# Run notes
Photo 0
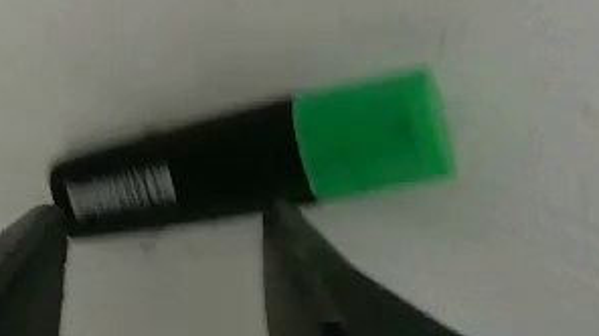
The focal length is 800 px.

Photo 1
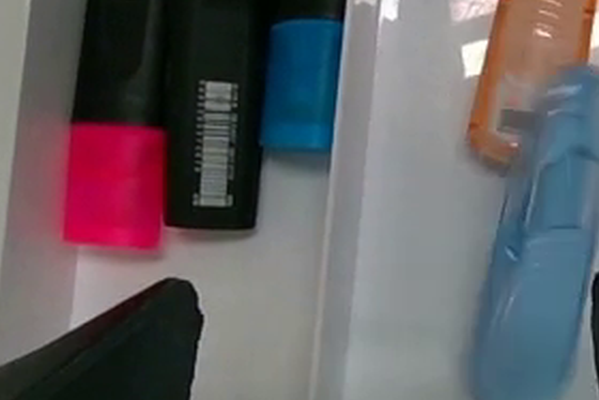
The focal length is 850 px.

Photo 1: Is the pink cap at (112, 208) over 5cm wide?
nope

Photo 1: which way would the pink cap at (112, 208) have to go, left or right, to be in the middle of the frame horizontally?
right

